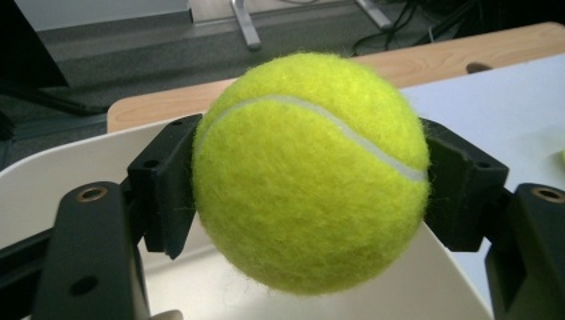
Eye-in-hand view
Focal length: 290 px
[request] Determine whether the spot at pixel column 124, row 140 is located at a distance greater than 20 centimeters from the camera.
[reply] Nope.
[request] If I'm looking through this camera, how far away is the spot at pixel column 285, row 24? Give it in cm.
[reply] 166.8
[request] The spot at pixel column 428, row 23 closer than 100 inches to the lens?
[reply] Yep.
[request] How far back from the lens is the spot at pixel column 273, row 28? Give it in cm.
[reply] 163.7
